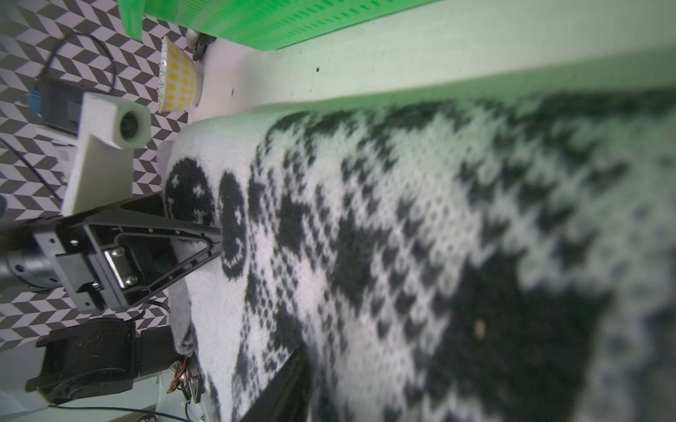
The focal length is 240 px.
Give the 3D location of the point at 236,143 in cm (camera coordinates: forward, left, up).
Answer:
(14.6, 6.7, 4.2)

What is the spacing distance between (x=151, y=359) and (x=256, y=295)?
353mm

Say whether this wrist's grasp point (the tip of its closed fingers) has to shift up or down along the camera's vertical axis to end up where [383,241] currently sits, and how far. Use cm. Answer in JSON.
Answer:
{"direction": "up", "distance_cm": 4.4}

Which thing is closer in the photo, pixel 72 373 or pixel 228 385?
pixel 228 385

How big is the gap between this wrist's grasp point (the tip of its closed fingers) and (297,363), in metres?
0.026

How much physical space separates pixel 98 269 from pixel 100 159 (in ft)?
0.250

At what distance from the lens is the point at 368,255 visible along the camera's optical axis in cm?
7.3

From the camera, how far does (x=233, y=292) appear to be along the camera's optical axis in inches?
5.65

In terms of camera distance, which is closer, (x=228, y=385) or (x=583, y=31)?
(x=583, y=31)

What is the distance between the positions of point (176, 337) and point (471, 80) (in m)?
0.405

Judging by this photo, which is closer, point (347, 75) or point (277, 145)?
point (277, 145)

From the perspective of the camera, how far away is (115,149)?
7.19 inches

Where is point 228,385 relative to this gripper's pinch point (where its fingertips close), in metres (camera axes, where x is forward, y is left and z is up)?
(0.048, 0.075, -0.044)

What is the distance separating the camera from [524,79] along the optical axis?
78 millimetres

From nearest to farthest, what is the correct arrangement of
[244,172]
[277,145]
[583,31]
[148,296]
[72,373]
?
1. [583,31]
2. [277,145]
3. [244,172]
4. [148,296]
5. [72,373]

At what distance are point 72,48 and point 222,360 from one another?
620 millimetres

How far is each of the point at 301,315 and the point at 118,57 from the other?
0.652 metres

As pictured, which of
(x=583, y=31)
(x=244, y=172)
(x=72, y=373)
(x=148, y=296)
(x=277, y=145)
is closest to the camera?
(x=583, y=31)

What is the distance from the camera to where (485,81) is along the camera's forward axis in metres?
0.086

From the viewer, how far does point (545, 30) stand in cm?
7.5

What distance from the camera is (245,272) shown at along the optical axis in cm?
13.1

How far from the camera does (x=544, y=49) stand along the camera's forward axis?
7.5cm

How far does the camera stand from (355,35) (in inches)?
5.37

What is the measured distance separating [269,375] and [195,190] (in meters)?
0.143

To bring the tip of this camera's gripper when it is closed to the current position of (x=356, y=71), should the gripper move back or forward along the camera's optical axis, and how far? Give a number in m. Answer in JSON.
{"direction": "forward", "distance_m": 0.039}

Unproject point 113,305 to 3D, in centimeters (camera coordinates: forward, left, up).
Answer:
(16.7, 16.4, -5.9)

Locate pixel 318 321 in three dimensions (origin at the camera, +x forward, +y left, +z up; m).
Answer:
(0.084, 0.009, -0.035)
